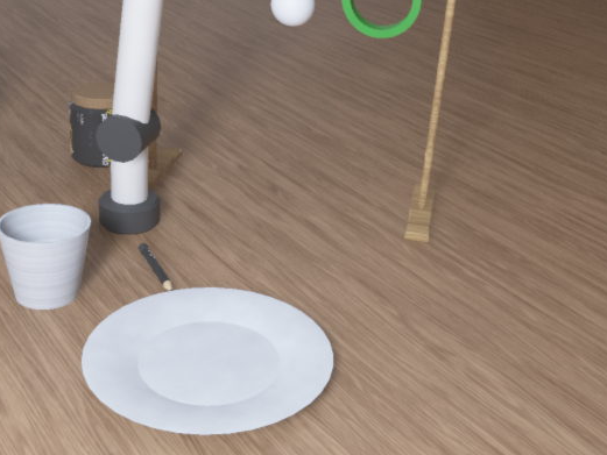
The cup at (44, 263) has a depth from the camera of 33.2 inches.
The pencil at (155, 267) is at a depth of 37.4 inches.
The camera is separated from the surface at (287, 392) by 30.2 inches.
